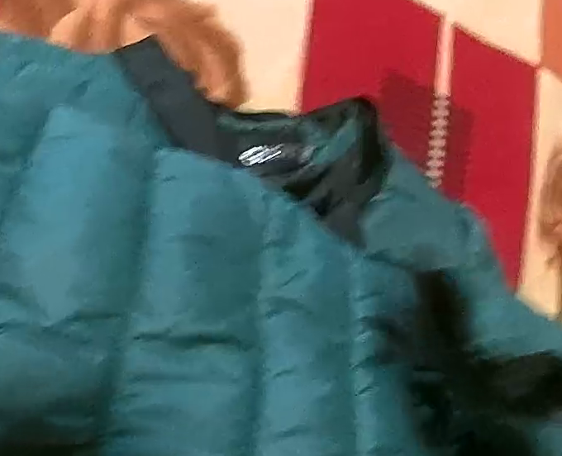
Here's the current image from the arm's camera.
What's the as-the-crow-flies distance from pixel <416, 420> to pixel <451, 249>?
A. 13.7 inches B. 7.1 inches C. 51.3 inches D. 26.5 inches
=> B. 7.1 inches
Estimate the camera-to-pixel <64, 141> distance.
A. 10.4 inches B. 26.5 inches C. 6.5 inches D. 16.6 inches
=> C. 6.5 inches
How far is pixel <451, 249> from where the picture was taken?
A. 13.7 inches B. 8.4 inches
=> A. 13.7 inches
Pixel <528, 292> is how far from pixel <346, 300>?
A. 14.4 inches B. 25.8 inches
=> A. 14.4 inches
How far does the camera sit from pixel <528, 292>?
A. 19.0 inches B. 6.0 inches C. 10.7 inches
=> A. 19.0 inches
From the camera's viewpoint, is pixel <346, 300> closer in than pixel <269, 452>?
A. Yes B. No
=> B. No
